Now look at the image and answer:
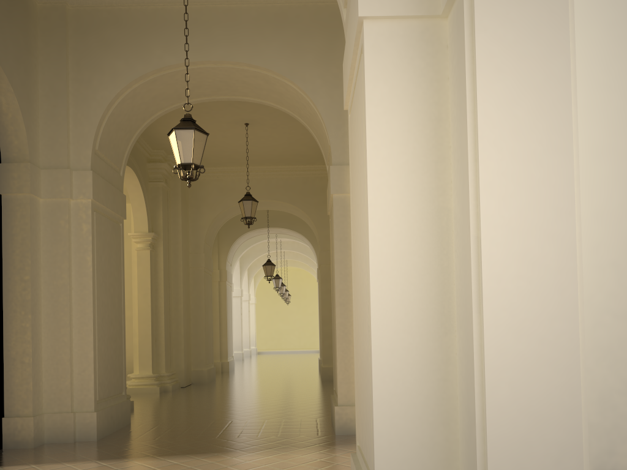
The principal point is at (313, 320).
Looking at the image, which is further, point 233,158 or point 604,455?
point 233,158

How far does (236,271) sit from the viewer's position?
29868 millimetres

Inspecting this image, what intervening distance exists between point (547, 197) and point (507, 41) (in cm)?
94

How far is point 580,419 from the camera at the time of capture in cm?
307

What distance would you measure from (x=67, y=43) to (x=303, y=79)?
3544mm

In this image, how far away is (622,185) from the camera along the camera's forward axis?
4.91 metres

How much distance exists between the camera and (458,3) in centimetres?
326

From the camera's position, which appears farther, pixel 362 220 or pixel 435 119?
pixel 362 220

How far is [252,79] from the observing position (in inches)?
336

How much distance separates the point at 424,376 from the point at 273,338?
3982 centimetres

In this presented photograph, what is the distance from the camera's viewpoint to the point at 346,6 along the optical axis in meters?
4.71

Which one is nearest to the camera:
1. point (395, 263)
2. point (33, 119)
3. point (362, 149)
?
point (395, 263)

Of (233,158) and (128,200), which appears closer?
(233,158)

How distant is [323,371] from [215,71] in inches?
389

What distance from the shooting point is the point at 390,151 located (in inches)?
137

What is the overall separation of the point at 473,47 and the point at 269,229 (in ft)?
60.6

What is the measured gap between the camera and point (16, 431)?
746 cm

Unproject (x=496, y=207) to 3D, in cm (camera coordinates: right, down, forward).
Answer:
(106, -65, 309)

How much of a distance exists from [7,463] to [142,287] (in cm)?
823

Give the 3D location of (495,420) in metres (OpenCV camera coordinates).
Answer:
(1.04, 0.57, 3.06)

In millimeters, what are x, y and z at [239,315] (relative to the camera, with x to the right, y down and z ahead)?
(-4126, -281, 29982)

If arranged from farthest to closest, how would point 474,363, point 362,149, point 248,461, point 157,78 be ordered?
point 157,78
point 248,461
point 362,149
point 474,363

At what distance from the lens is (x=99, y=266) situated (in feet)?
27.0
